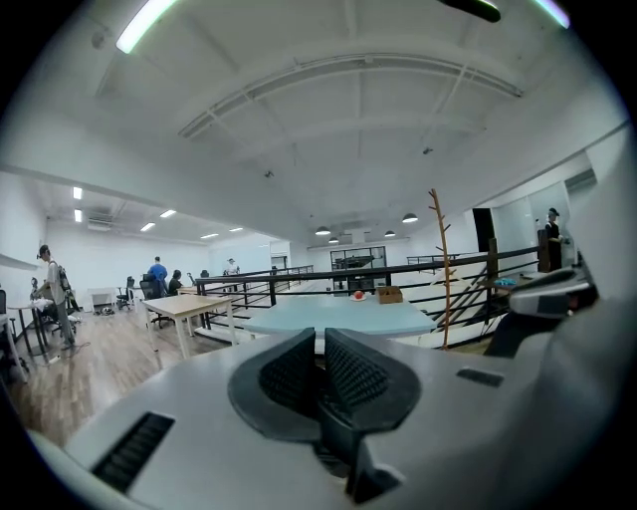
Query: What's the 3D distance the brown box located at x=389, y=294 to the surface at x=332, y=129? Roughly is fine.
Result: 320cm
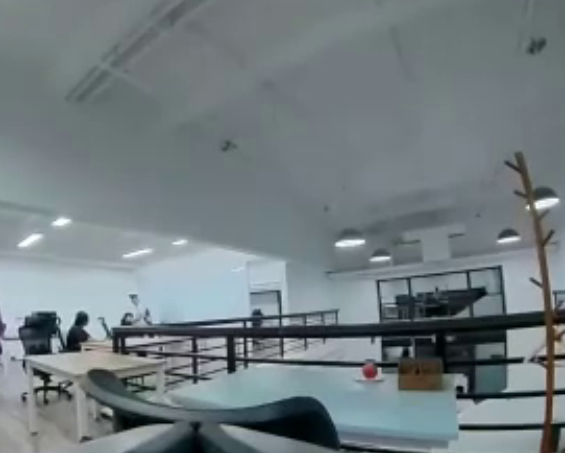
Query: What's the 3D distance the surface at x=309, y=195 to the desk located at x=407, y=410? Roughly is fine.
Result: 604cm
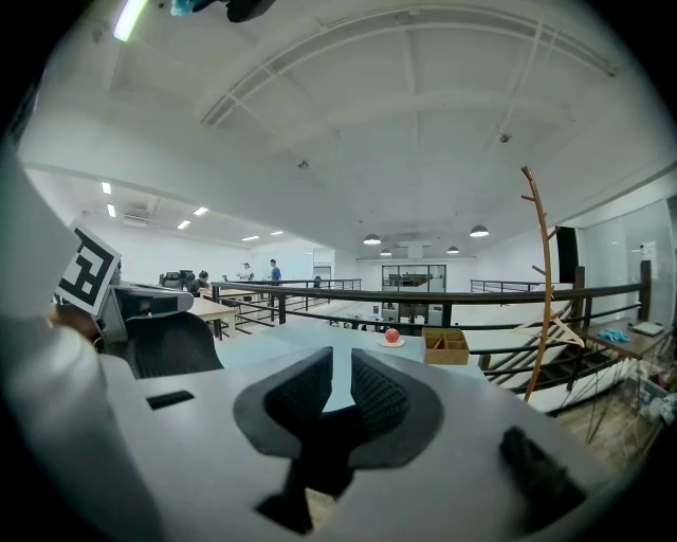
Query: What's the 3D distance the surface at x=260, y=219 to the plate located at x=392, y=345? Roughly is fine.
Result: 330cm
